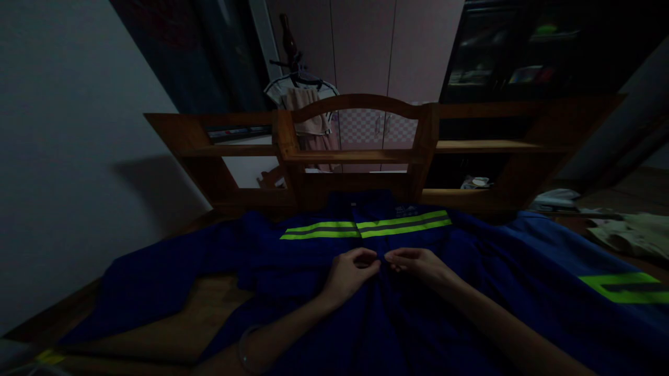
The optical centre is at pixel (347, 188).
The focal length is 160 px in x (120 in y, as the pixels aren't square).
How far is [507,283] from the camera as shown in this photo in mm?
274

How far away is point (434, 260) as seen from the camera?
0.287 m

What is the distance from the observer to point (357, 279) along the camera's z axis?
269mm

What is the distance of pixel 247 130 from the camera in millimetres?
1065

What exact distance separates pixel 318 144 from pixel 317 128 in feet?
0.580

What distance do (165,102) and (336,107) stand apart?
23.53 inches

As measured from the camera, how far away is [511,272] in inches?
11.37

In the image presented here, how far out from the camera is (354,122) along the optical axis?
144.9 cm

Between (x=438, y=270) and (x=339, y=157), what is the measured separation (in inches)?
14.55

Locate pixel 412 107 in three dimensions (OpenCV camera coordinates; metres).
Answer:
(0.165, -0.273, 0.412)

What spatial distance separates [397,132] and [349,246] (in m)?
1.458

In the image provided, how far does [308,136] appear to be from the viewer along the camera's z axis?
130.0 centimetres

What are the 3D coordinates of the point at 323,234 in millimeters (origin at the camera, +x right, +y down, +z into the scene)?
(-59, 154, 415)

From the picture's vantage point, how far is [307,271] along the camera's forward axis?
0.308 metres

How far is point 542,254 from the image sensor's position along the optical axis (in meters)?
0.313

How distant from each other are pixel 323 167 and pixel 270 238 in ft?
3.656

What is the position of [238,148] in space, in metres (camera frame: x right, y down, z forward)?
(-0.332, -0.165, 0.495)
